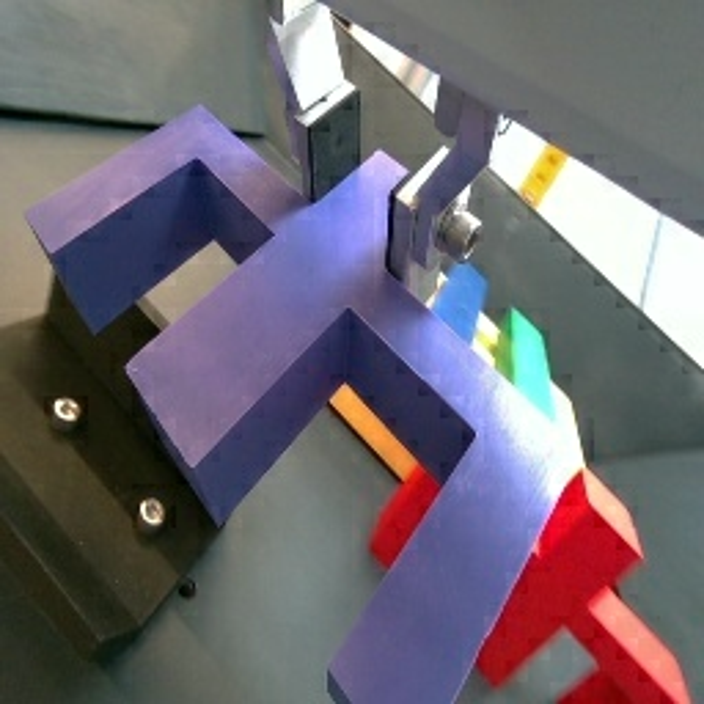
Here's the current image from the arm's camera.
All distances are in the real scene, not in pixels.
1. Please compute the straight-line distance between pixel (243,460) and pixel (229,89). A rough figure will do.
Roughly 50 centimetres in a straight line.
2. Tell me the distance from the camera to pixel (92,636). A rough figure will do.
Its depth is about 12 centimetres.
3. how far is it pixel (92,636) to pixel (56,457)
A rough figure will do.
Roughly 8 centimetres in a straight line.
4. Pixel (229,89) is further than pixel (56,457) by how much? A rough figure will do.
About 35 centimetres further away.
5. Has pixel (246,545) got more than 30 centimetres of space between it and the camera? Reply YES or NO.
NO
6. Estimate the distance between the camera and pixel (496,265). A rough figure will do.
Its depth is about 54 centimetres.
